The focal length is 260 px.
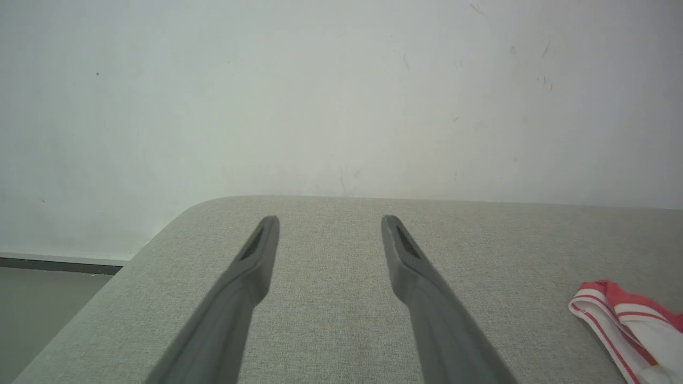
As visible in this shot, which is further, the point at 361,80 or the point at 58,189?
the point at 58,189

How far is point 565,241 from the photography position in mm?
335

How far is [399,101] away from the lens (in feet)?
1.78

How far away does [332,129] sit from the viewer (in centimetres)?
57.6

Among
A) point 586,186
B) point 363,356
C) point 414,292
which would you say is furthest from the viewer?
point 586,186

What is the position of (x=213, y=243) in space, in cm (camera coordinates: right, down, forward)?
(-17.3, 8.1, 36.1)

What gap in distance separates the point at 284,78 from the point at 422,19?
283mm

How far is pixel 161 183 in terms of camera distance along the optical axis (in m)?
0.66

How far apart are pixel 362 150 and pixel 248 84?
27.5 centimetres

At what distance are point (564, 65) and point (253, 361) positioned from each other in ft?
2.28

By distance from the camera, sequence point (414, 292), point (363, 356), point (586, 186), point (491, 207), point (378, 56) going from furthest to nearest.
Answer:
point (586, 186)
point (378, 56)
point (491, 207)
point (363, 356)
point (414, 292)

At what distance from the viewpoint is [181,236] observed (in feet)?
1.27

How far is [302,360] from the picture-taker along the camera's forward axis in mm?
210

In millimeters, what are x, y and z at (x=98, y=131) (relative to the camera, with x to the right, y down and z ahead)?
(-567, -126, 602)

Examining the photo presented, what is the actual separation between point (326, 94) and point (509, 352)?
19.41 inches

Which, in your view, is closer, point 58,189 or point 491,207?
point 491,207

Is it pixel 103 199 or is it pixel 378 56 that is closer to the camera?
pixel 378 56

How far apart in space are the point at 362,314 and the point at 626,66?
0.70 meters

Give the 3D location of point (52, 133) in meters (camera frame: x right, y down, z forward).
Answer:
(-0.699, -0.125, 0.609)

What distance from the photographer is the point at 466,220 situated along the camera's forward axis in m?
0.39

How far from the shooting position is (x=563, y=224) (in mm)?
376

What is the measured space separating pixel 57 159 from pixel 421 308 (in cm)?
94.2

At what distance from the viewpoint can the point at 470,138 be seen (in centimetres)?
57.0
